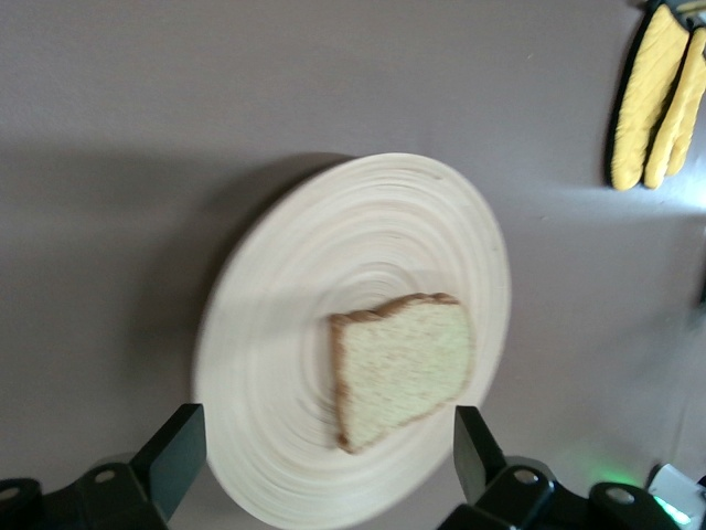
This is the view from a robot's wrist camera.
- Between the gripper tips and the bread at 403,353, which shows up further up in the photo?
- the bread at 403,353
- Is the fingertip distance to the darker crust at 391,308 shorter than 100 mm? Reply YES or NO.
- NO
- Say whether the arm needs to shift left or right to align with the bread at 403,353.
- right
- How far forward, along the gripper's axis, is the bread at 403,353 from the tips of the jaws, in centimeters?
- 19.9 cm
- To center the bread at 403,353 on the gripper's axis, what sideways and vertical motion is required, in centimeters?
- right: 5.0 cm, then down: 2.7 cm
